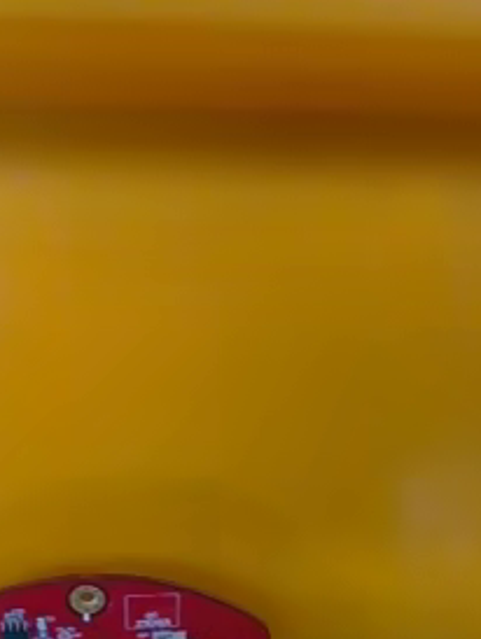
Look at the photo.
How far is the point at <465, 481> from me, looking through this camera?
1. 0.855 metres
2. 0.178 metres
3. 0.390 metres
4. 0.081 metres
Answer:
2.
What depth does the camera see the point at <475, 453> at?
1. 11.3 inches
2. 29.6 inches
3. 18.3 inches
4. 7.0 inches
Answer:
4.
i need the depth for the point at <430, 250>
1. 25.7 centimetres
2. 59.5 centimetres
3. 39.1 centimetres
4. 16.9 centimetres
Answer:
4.
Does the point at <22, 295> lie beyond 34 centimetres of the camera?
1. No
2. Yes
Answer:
1.
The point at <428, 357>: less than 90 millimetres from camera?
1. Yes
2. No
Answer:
2.
